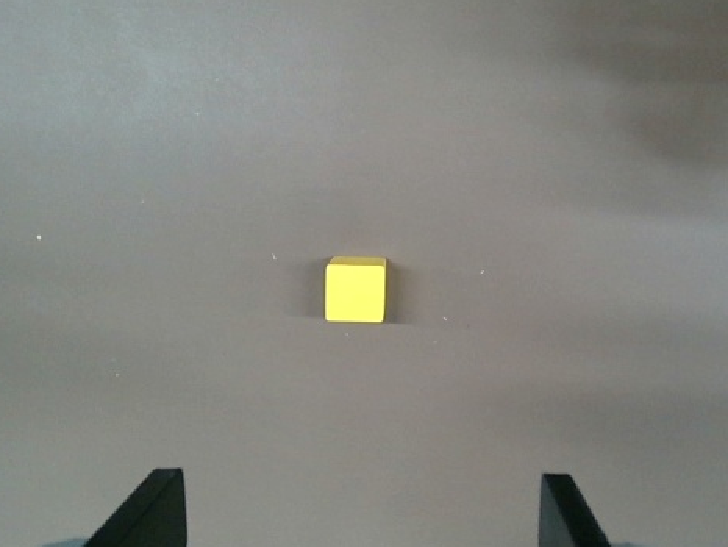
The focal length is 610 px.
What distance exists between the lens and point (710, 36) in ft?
1.620

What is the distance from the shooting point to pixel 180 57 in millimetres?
543

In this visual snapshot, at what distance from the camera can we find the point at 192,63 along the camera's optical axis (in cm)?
54.3

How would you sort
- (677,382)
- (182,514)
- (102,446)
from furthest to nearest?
(102,446) > (677,382) > (182,514)

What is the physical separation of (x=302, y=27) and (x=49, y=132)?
0.250 meters

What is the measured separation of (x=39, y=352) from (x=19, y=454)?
11.1 cm

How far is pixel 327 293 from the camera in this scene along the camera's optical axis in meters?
0.507

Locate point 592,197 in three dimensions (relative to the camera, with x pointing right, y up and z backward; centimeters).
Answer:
(20.5, 6.8, -52.7)

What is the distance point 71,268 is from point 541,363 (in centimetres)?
45.1

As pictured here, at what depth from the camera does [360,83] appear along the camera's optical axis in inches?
20.90

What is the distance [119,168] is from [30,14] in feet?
0.495

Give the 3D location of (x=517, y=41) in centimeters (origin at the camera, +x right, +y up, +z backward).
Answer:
(13.3, 20.1, -51.1)

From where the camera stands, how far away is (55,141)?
1.861 feet

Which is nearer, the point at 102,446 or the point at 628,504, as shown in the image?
the point at 628,504

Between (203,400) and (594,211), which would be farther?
(203,400)

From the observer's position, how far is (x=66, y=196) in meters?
0.576

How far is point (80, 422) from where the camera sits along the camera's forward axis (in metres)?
0.614

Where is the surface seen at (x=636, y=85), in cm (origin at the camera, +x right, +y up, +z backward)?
(23.7, 16.4, -50.7)

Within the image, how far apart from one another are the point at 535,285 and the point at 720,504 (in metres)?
0.288

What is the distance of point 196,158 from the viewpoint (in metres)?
0.557

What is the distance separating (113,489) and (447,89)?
50.8 cm

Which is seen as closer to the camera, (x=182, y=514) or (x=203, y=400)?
(x=182, y=514)

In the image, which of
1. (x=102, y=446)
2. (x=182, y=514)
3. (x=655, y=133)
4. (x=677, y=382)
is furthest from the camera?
(x=102, y=446)
